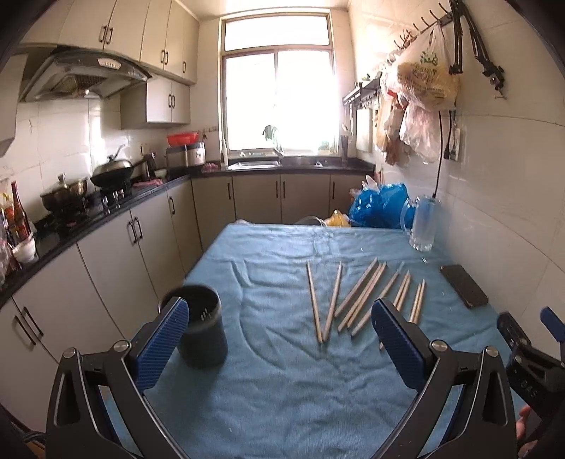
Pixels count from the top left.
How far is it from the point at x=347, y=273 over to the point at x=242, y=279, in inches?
Around 9.2 inches.
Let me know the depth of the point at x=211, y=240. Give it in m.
Around 1.833 metres.
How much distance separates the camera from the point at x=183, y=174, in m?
Around 1.586 metres.
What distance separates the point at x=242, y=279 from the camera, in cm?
Around 45.4 centimetres.
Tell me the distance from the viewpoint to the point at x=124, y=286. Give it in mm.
Around 880 millimetres.
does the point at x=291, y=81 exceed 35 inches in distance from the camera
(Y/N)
Y.
